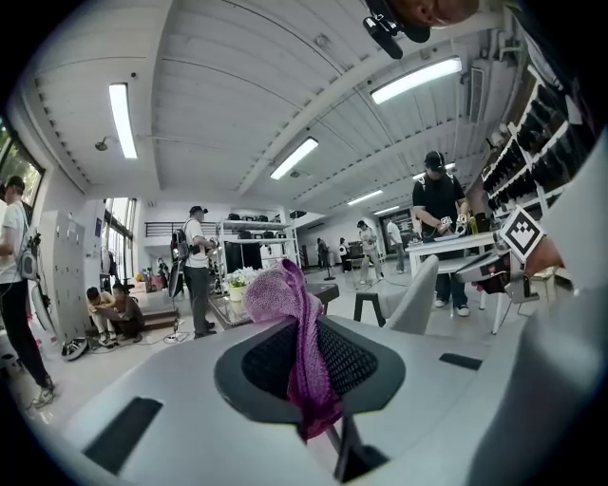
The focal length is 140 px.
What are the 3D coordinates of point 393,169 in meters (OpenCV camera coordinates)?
(2.539, -2.124, 3.419)

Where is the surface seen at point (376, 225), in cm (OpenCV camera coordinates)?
(274.2, -71.0, 507.5)

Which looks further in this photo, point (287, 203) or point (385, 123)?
point (287, 203)

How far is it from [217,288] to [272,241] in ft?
5.740

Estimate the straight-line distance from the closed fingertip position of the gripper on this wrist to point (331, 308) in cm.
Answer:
239.0

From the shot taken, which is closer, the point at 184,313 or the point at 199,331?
the point at 199,331

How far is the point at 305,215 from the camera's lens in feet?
16.928

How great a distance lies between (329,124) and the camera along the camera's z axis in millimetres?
1943

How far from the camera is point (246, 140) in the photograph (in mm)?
2025

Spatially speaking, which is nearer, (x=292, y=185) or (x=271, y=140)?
(x=271, y=140)

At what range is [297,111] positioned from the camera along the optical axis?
1.635 m

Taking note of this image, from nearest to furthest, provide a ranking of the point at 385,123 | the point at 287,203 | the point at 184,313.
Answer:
the point at 385,123
the point at 184,313
the point at 287,203

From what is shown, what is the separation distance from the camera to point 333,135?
2187 mm

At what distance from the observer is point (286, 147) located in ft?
7.799

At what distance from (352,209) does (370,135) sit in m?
2.961

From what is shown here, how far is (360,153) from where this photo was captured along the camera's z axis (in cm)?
274.2

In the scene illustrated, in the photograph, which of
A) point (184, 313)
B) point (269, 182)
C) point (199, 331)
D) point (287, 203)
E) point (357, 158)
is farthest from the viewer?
point (287, 203)

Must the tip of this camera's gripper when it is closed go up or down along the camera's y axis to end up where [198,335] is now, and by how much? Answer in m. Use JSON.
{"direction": "down", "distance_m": 1.178}

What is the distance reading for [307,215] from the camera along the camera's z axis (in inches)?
202.44

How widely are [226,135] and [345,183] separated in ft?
11.071

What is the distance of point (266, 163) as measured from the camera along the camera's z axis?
8.154 feet

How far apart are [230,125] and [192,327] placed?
10.278 feet

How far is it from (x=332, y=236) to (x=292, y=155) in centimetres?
350.7

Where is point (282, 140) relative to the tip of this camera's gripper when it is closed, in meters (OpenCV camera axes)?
(-0.354, -1.741, 1.902)

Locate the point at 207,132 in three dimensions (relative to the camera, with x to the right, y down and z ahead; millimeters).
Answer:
(-1473, -1712, 1615)

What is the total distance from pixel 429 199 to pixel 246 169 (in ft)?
10.622

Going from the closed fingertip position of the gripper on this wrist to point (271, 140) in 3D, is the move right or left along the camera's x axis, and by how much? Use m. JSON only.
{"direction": "left", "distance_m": 0.573}
